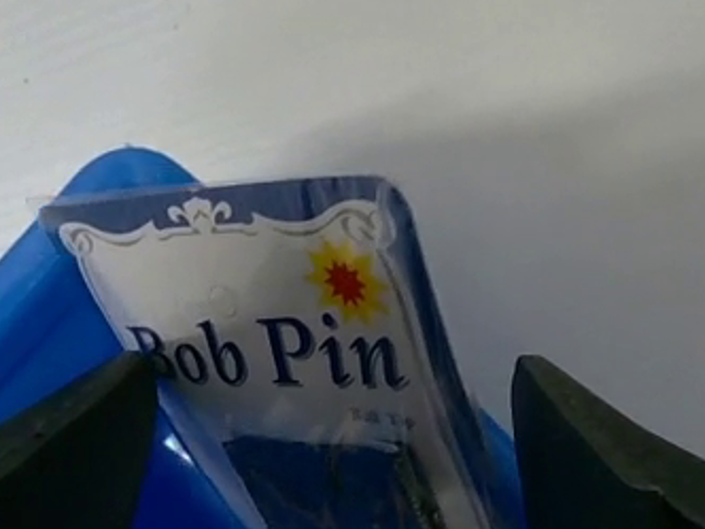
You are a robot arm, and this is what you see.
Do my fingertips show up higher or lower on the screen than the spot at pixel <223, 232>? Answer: Lower.
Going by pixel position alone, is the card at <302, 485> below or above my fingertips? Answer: Below.
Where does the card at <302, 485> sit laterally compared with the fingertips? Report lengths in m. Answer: 0.004 m left.
